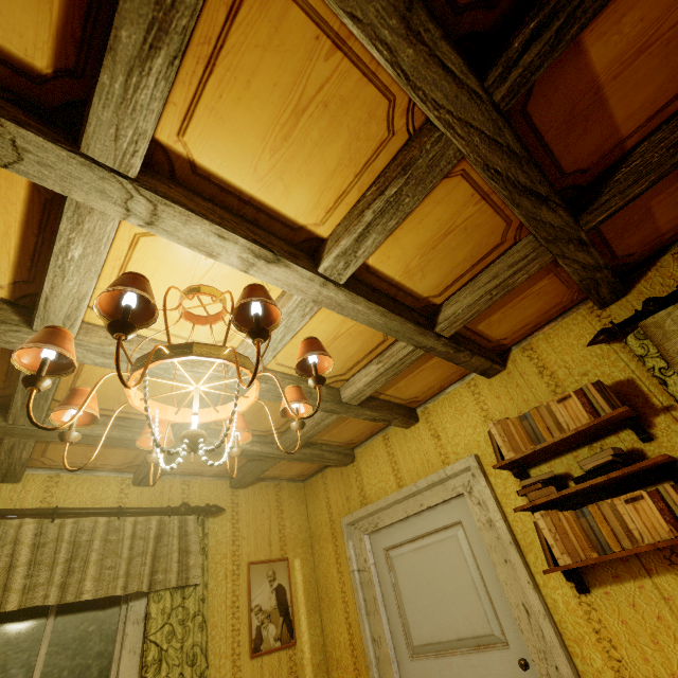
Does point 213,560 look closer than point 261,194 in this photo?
No

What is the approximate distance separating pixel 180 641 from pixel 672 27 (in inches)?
158

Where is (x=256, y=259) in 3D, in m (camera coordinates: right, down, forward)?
(-0.32, -0.32, 1.34)

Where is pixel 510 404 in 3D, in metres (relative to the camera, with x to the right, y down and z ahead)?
(1.21, 0.46, 2.39)

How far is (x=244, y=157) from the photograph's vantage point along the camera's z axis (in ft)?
3.81

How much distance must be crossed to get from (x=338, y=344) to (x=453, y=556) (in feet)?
5.83

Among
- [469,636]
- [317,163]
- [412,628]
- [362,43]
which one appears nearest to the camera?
[362,43]

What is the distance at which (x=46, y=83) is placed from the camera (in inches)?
36.3

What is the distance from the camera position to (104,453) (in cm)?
253

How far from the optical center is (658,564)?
1.65 meters

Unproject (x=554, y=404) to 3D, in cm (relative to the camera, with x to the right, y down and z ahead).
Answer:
(125, 38, 197)

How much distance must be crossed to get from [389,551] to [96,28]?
3437mm

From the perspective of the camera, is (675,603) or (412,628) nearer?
(675,603)

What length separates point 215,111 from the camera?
105 cm

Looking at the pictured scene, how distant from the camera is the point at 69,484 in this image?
2.54 m

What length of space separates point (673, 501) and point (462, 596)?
1467 millimetres

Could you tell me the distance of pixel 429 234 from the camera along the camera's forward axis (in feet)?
5.15

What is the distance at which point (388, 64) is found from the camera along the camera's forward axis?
938 millimetres

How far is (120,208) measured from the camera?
1088 millimetres

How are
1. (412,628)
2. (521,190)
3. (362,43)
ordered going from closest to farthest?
(362,43) → (521,190) → (412,628)

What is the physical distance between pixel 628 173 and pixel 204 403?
2.40 metres

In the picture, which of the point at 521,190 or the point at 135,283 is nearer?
the point at 135,283

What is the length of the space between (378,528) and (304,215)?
269cm
